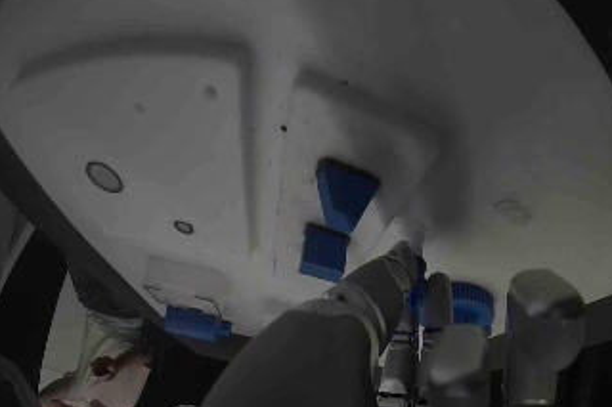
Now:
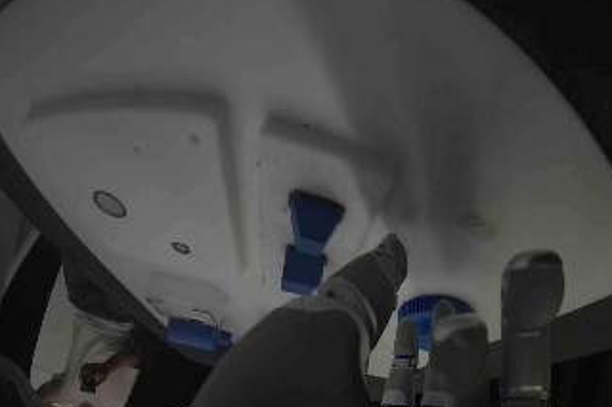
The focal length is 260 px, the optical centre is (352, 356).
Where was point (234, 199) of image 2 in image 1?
[250, 168]
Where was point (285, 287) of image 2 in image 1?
[304, 270]
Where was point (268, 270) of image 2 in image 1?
[282, 252]
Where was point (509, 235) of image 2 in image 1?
[544, 223]
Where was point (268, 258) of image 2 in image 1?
[283, 239]
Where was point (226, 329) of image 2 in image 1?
[228, 319]
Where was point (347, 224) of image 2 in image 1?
[380, 200]
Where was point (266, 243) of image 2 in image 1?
[283, 221]
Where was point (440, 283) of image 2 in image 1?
[466, 269]
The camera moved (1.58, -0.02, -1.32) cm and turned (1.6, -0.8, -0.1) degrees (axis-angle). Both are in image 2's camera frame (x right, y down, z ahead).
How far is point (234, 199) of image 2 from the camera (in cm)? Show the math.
Same point in image 1: (250, 168)
Lens distortion: too large to triangulate
Estimated depth ≈ 11.0 cm
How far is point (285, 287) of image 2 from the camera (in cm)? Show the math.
Same point in image 1: (304, 270)
Lens distortion: too large to triangulate
Estimated depth ≈ 14.3 cm
